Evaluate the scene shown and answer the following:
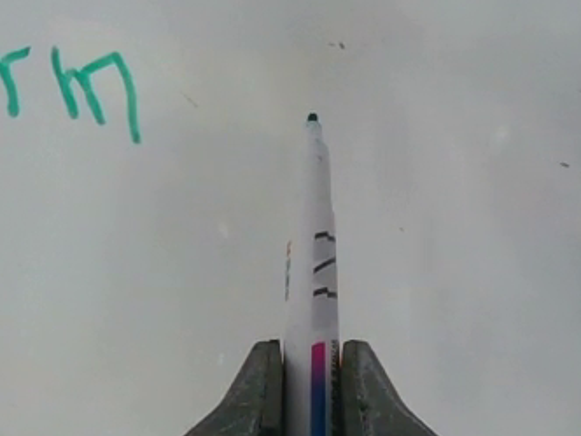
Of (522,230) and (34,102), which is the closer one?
(522,230)

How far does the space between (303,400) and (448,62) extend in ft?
0.445

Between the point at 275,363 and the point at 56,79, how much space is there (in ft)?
0.563

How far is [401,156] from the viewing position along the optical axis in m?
0.236

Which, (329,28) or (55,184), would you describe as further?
(55,184)

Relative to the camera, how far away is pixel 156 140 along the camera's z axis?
0.854 feet

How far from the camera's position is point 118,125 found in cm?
26.2

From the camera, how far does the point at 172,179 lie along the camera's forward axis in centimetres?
26.6

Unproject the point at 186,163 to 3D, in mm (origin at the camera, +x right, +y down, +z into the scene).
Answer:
(-35, -18, 261)

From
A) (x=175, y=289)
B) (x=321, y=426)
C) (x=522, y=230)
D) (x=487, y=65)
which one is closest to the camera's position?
(x=321, y=426)

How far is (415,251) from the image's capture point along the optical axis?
0.828 ft

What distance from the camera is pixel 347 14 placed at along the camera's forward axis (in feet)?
0.714

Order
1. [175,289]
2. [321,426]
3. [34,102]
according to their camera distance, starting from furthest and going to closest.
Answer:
[175,289], [34,102], [321,426]

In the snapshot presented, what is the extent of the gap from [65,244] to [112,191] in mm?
37

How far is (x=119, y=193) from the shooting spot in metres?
0.277

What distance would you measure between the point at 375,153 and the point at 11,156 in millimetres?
136

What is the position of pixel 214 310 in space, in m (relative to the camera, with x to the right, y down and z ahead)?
(-0.029, 0.036, 0.294)

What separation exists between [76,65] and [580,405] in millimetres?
211

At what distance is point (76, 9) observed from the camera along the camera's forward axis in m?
0.243

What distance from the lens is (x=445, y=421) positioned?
0.951ft

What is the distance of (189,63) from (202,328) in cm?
11.0

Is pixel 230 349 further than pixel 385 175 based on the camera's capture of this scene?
Yes

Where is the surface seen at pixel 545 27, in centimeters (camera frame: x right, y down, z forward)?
(6.9, -5.2, 20.3)
